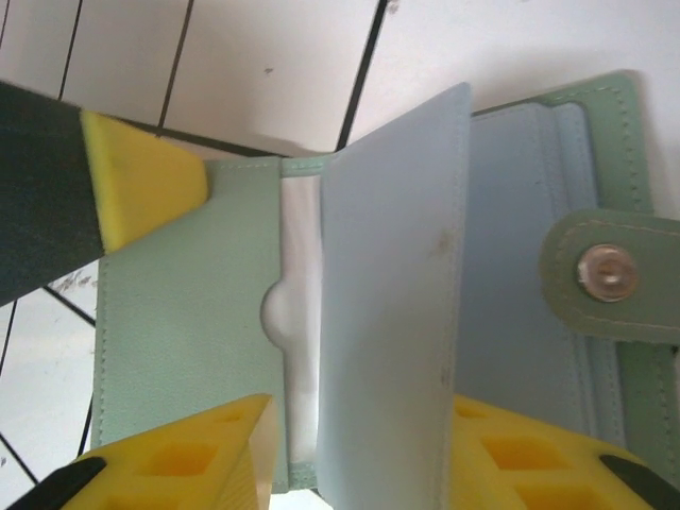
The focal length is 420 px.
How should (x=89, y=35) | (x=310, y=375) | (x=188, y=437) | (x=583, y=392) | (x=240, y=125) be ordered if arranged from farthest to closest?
1. (x=89, y=35)
2. (x=240, y=125)
3. (x=310, y=375)
4. (x=583, y=392)
5. (x=188, y=437)

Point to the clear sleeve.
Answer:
(389, 299)

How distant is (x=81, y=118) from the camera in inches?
3.96

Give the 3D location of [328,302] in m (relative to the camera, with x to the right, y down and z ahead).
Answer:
(-0.003, 0.012, 0.117)

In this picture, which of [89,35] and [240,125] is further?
[89,35]

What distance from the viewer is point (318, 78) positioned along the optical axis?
14.7 centimetres

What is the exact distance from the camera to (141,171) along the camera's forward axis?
111 millimetres

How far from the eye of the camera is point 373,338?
0.301 feet

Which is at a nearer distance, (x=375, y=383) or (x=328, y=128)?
(x=375, y=383)

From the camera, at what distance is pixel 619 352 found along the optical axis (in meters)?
0.095

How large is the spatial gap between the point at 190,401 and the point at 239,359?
0.020 metres

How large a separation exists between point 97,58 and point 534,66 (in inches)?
8.73

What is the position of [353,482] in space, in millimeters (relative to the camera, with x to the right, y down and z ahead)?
(3, 51, 96)

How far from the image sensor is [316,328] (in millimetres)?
132

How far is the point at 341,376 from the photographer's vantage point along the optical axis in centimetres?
10.3

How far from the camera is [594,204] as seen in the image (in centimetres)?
10.0

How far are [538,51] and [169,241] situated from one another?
12.2cm
